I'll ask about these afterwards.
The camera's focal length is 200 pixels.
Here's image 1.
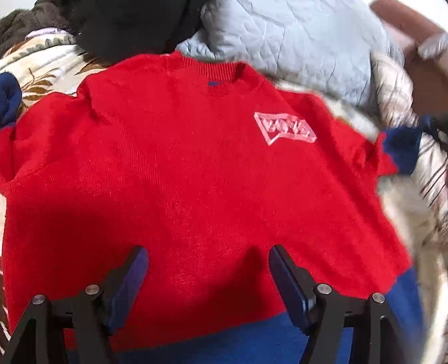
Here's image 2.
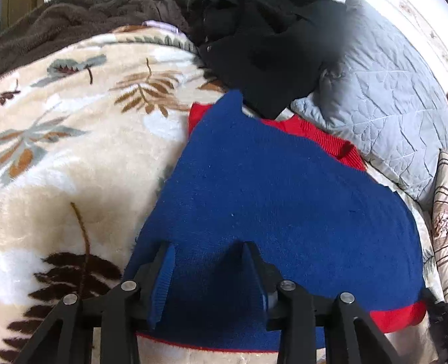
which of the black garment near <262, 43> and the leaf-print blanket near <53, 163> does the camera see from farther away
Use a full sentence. For the black garment near <262, 43> versus the leaf-print blanket near <53, 163>, the deeper object is the black garment.
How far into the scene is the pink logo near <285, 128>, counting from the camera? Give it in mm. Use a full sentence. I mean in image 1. The range from the camera to the pink logo near <285, 128> is 240 millimeters.
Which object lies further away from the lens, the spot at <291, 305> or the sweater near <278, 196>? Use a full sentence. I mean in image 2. Between the spot at <291, 305> and the sweater near <278, 196>, the object deeper in the scene is the sweater near <278, 196>.
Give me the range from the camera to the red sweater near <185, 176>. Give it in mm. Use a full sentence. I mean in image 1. The depth of the red sweater near <185, 176> is 155 millimeters.
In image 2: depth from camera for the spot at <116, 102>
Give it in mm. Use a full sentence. The camera sees the spot at <116, 102> at a depth of 217 millimeters.
